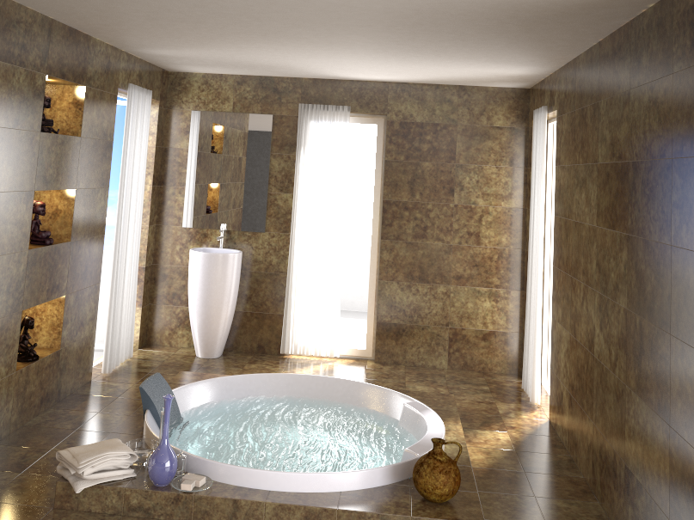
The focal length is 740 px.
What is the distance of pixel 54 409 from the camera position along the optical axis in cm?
518

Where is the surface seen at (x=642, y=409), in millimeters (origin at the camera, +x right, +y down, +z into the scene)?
(1315, 641, 3567)

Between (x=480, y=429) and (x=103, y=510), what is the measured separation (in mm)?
2549

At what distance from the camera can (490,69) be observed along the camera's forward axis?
18.1ft

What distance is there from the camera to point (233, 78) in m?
6.73

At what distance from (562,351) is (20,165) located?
363 cm

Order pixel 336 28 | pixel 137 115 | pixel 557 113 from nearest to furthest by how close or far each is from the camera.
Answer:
1. pixel 336 28
2. pixel 557 113
3. pixel 137 115

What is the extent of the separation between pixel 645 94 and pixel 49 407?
13.6 feet

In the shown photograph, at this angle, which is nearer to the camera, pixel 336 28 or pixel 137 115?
pixel 336 28

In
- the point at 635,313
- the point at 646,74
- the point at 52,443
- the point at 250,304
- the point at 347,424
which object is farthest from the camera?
the point at 250,304

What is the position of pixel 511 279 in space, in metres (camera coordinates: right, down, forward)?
(1.44, 0.16, 6.75)

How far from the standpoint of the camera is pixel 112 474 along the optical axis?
3837 millimetres

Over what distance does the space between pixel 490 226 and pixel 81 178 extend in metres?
3.50

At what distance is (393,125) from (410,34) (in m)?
2.36

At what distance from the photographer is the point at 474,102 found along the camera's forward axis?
6.60m

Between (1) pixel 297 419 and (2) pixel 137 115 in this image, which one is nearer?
(1) pixel 297 419

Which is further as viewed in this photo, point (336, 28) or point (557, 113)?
point (557, 113)

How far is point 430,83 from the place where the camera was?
6.61 metres

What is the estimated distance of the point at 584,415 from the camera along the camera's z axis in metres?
4.63

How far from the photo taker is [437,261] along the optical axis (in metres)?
6.78

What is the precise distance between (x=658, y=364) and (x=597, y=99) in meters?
1.64

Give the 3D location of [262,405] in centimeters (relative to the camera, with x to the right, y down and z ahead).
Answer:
(-56, 93, 527)

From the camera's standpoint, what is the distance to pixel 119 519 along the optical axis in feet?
12.4
